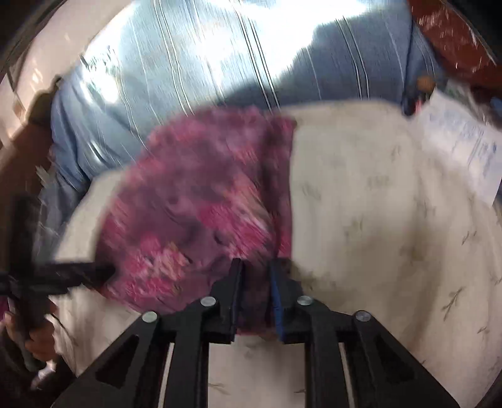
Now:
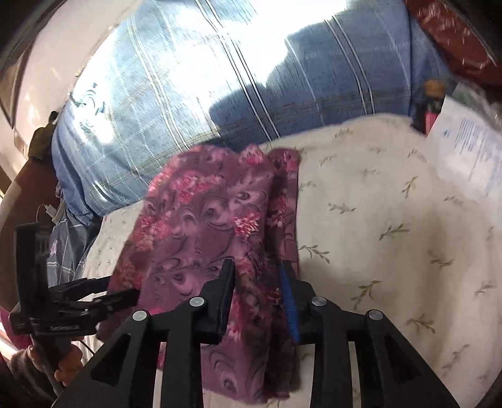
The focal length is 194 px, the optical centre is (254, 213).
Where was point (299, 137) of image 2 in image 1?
[297, 108]
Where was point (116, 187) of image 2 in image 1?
[112, 147]
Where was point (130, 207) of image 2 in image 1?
[122, 169]
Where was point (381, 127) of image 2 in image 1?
[374, 106]
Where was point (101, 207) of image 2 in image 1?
[93, 168]
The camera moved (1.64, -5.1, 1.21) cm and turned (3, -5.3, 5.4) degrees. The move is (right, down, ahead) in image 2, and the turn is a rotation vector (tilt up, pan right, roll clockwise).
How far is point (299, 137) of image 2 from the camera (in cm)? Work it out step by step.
Match in image 1: (297, 108)
Lens distortion: too large to triangulate
Depth ≈ 25.3 cm
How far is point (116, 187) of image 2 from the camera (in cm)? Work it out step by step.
Match in image 1: (112, 147)
Lens distortion: too large to triangulate
Depth ≈ 40.9 cm
